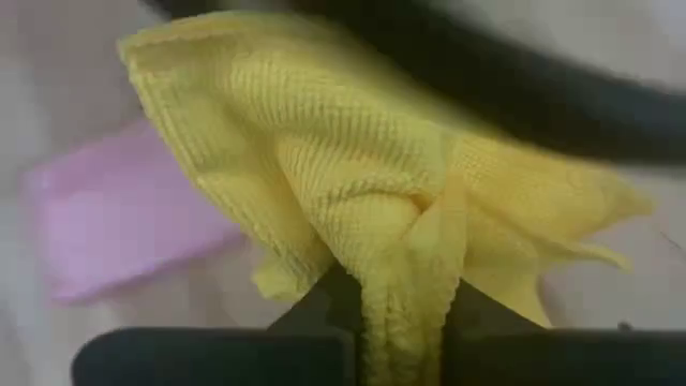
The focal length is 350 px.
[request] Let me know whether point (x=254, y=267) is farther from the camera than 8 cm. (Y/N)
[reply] Y
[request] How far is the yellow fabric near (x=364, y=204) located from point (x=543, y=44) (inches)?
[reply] 4.6 in
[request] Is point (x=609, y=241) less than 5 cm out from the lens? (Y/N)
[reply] N
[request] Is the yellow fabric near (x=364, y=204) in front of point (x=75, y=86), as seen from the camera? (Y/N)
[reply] Y
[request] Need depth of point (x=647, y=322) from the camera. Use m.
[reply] 0.124 m
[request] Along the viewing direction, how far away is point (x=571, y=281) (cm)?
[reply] 13.1 cm
